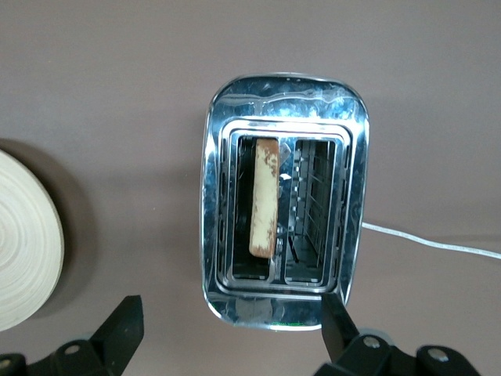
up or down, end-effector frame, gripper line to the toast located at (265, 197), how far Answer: 42 millimetres up
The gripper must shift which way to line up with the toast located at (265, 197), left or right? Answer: right
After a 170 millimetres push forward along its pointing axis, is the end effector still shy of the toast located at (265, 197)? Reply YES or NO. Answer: NO
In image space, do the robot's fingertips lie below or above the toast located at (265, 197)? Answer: below
